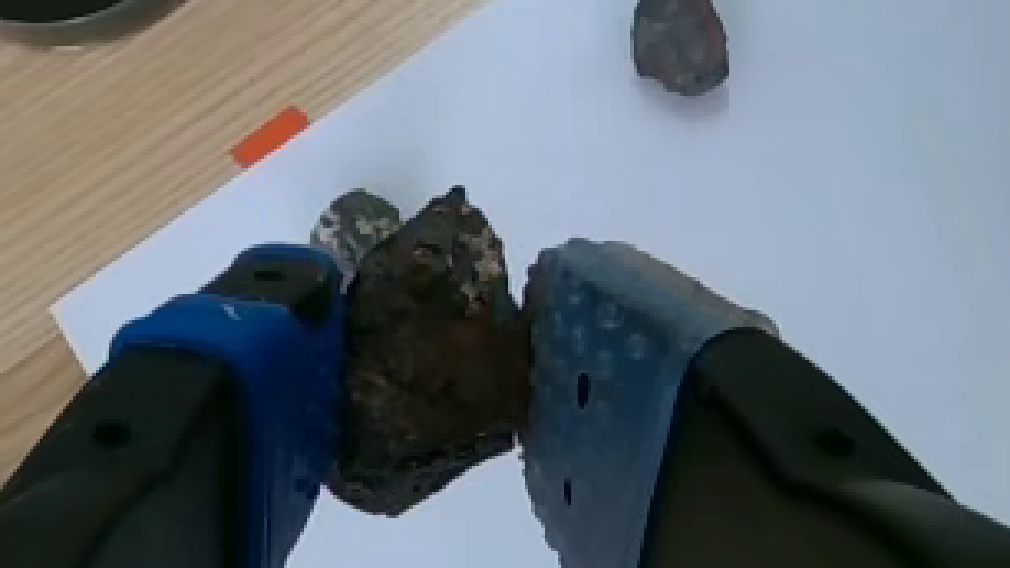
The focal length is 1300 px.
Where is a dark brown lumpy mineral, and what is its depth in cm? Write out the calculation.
Location: (434, 331)
Endpoints: (346, 345), (531, 361)
Size in pixels = √((531 - 346)² + (361 - 345)²) = 186 px
Physical size ≈ 2.0 cm
Distance from the camera = focal length × physical size / size in pixels = 1300 × 2.0 / 186 = 14.0 cm
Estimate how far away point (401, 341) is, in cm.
13.3
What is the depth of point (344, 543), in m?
0.27
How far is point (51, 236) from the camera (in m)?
0.31
